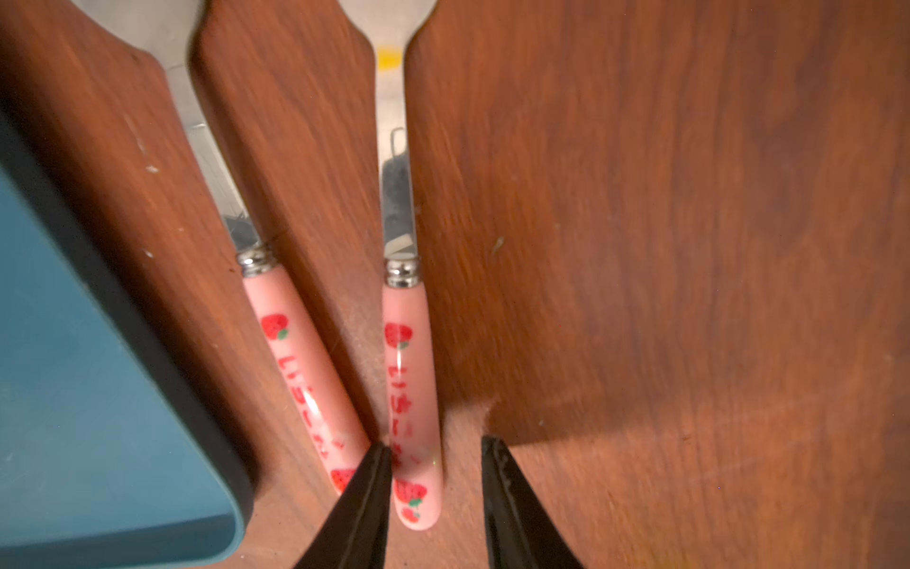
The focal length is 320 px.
wrist view, how much up or down to line the jaws with the pink strawberry fork near (390, 20)? up: 10.2 cm
Does the end effector need a leftward or rightward shift to align with the blue tray near (124, 482)? left
Is it an upward or downward move in the gripper's image to point at the blue tray near (124, 482)? down
How far away along the pointing direction is the pink strawberry fork near (390, 20) from the gripper fingertips? 1.0 cm
How far must you still advance to be level with the blue tray near (124, 482)? 1.0 cm
Q: lateral offset of the pink strawberry fork near (390, 20) from the end effector's fingertips. left: 1.0 cm
